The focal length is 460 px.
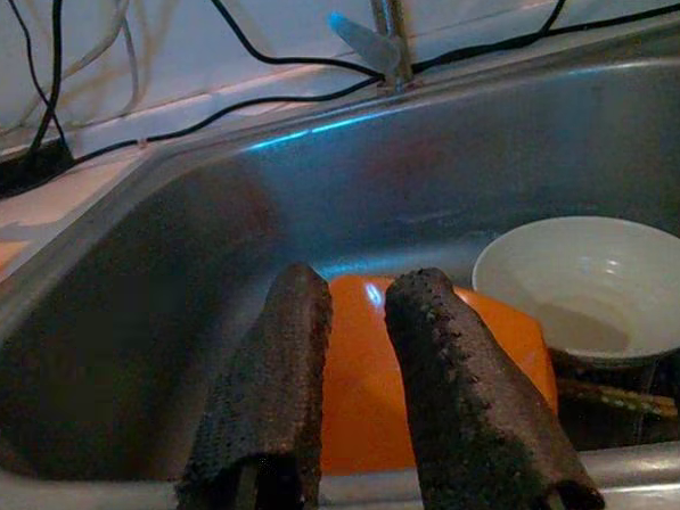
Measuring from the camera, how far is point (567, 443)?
5.9cm

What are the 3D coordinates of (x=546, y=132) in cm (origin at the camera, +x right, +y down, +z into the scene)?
(18.1, -10.8, 39.9)

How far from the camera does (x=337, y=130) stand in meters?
0.42

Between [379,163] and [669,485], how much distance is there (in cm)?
36.6

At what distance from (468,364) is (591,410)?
31.1 centimetres

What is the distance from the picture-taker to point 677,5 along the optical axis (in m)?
0.42

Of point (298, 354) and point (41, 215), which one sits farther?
point (41, 215)

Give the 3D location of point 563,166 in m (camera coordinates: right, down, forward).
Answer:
(0.200, -0.079, 0.409)

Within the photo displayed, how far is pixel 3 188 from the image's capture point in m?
0.51

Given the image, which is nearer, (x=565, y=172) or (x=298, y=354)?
(x=298, y=354)

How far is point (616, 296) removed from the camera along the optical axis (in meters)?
0.34

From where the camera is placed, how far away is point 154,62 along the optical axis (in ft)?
1.61

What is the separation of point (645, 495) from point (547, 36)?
459mm

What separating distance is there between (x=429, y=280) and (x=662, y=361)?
317 millimetres

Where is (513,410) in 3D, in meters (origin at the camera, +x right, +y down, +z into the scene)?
(0.023, 0.021, 0.061)

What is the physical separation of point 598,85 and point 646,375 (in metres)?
0.23

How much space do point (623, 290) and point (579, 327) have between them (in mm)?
42

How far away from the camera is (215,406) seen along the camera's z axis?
0.06 metres

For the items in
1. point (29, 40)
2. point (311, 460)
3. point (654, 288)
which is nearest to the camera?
point (311, 460)

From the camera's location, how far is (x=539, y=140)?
40.4cm

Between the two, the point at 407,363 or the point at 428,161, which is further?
the point at 428,161

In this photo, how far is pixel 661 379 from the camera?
0.32 m

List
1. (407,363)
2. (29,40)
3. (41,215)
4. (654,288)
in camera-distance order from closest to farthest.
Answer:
1. (407,363)
2. (654,288)
3. (41,215)
4. (29,40)
